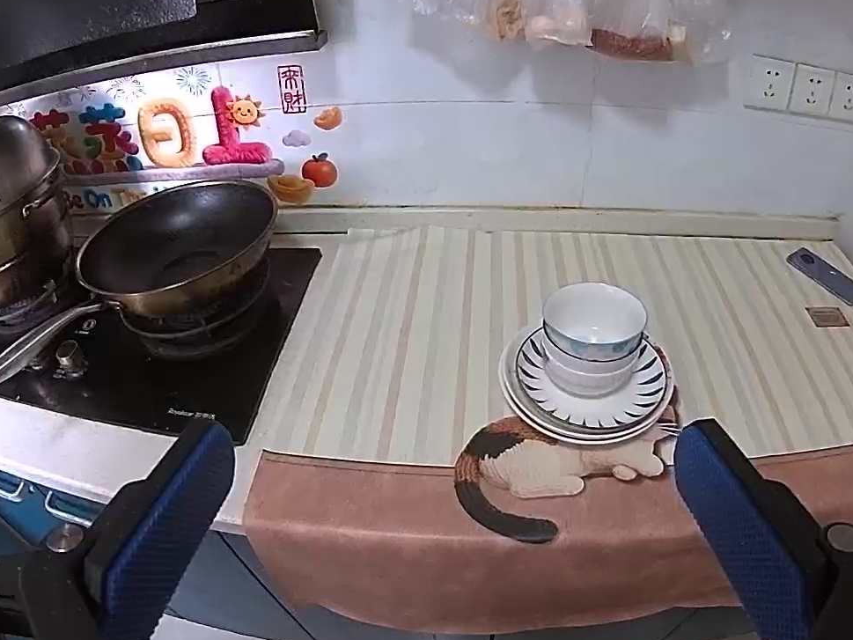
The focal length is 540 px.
To bring the black wok to the phone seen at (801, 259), is the motion to the right or to the left in the image? Answer in JSON.
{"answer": "right"}

Quick check: is the plain white bowl seen at (591, 319) narrow enough for fingers that open to 0.26 meters? Answer in JSON.
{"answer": true}

Relative position in the image: is the plain white bowl seen at (591, 319) right or left of the phone? Answer in JSON.
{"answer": "left"}

Looking through the camera, how would the small brown square seen at (826, 315) have to move, left/right, up/down and forward/back, to end up at the black wok seen at (175, 251)? Use m. Count right and down and forward as positive. Answer in JSON.
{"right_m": -0.999, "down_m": -0.100, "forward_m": 0.032}

